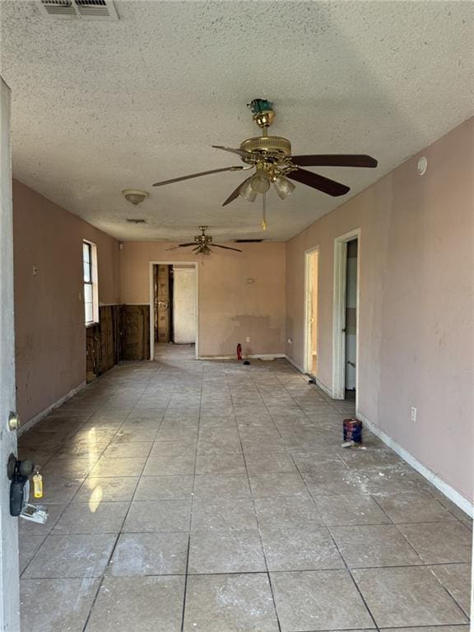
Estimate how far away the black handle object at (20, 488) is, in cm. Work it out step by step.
Edges: (26, 460), (12, 516)
Physical span ≈ 15.2 cm
Apparent span = √((26 - 12)² + (516 - 460)²) = 58 px
Focal length ≈ 390 px
Depth = focal length · physical span / apparent span = 390 · 15.2 / 58 = 102.2 cm
